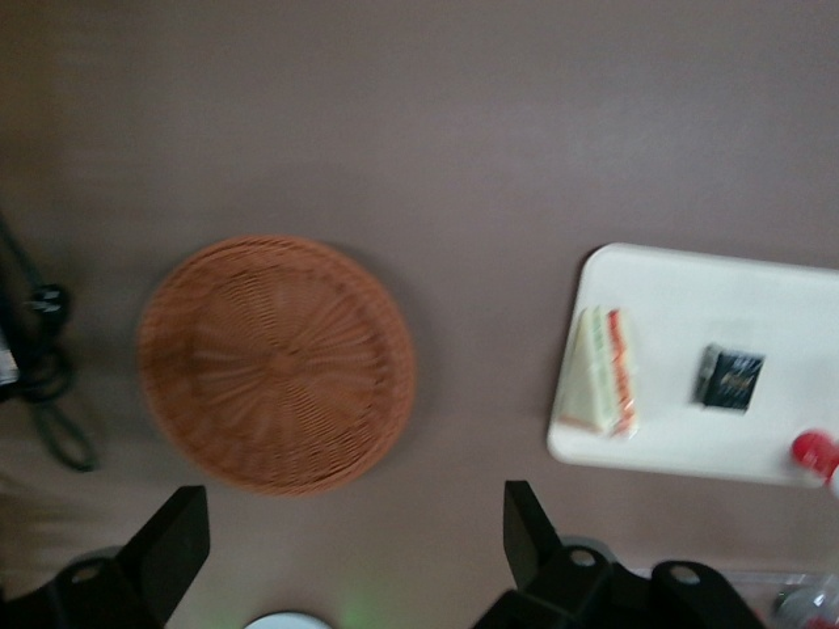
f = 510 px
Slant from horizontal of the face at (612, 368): 26 deg
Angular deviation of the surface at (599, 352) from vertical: 85 deg
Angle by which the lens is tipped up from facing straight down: 14 deg
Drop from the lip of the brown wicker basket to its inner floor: 44 mm
